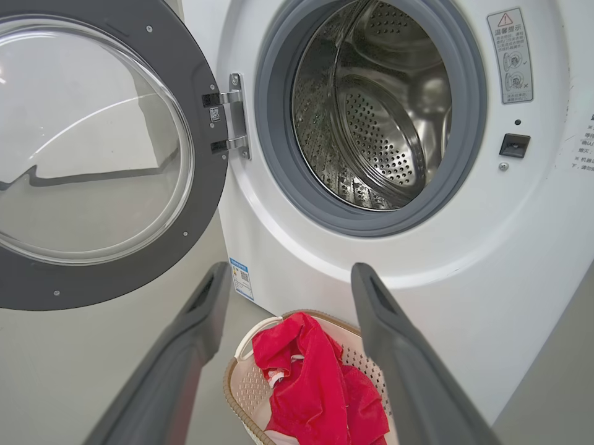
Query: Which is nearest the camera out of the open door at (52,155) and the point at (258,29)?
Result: The open door at (52,155)
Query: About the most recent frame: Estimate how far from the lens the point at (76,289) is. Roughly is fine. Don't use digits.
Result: Forty-one centimetres
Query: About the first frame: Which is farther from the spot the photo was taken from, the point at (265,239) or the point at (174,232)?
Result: The point at (265,239)
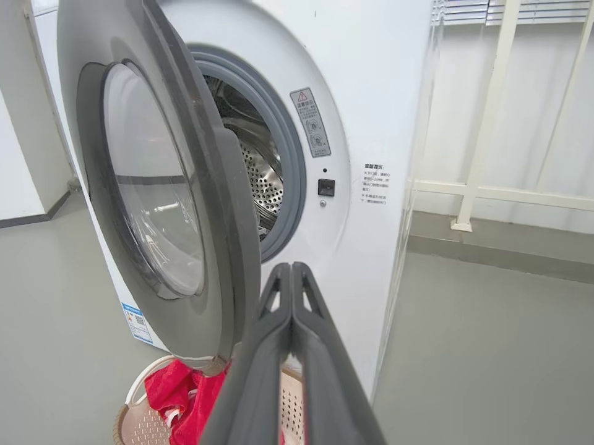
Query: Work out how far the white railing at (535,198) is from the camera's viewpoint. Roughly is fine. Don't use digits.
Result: One hundred four centimetres
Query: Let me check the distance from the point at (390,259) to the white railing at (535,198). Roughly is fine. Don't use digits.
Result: Ninety-six centimetres
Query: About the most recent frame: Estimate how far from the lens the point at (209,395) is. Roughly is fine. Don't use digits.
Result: Forty-seven centimetres
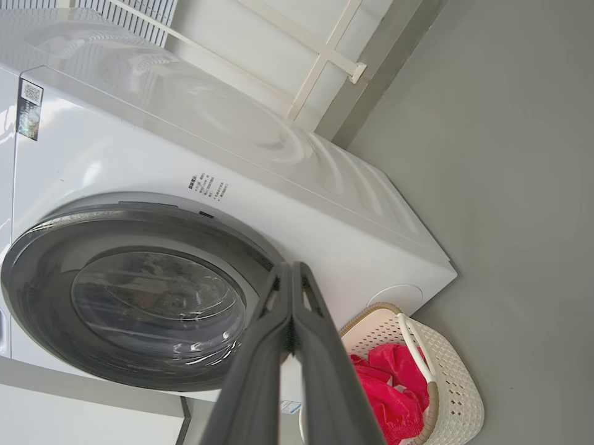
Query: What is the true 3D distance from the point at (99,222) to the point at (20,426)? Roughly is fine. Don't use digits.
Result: One hundred eighty-six centimetres
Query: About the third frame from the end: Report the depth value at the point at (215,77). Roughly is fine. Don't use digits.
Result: Forty-seven centimetres
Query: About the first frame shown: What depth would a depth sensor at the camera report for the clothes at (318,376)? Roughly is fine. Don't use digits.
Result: Forty-five centimetres
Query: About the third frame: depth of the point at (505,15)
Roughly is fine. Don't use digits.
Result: Sixty-eight centimetres
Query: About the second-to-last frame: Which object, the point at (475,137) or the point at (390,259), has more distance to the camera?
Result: The point at (475,137)
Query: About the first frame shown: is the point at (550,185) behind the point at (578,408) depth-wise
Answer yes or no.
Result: No
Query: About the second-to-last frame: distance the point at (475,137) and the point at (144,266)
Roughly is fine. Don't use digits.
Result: One hundred nine centimetres
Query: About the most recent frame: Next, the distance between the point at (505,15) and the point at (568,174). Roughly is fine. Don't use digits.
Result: Forty-five centimetres
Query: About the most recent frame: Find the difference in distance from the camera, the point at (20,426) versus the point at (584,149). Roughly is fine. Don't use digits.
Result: Ninety-four centimetres
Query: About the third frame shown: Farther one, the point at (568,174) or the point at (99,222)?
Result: The point at (568,174)
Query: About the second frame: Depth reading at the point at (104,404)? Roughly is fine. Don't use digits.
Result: Fifty-nine centimetres
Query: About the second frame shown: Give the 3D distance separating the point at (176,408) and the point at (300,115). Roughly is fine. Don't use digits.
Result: Forty-nine centimetres
